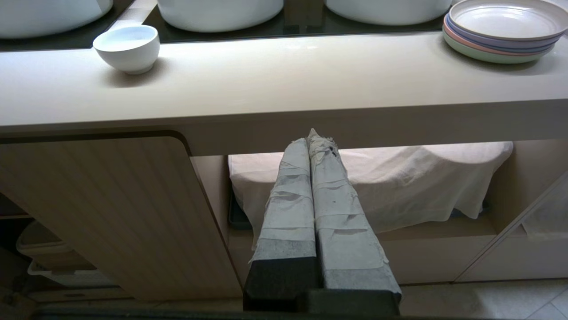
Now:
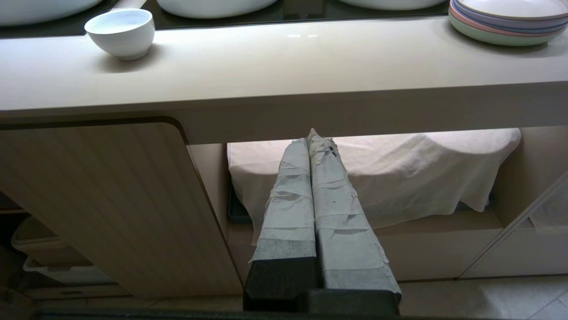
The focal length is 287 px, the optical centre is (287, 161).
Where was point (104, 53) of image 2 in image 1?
[110, 67]
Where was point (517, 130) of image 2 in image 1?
[510, 141]
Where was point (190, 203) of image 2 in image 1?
[192, 211]
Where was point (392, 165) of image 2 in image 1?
[389, 174]
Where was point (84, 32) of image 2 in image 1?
[91, 46]
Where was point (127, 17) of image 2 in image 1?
[132, 33]
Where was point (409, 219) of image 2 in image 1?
[405, 225]
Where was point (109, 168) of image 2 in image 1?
[115, 178]
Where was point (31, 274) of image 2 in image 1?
[35, 278]
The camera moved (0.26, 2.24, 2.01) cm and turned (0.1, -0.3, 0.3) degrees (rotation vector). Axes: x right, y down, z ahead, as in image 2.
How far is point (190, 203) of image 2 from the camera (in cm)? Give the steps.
In image 1: (192, 211)
Lens distortion: small
Corrected for the turn = (192, 211) rotated by (-0.1, 0.3, -0.3) degrees = (194, 212)
Parallax in y = 212 - 203 = 9 px, too small to triangulate
Depth by eye ≈ 61.9 cm
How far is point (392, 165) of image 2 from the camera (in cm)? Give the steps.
In image 1: (389, 174)
Lens distortion: small
Corrected for the turn = (389, 174) rotated by (-0.1, 0.3, -0.3) degrees = (391, 174)
Parallax in y = 174 - 165 = 9 px, too small to triangulate
Depth by eye ≈ 71.7 cm
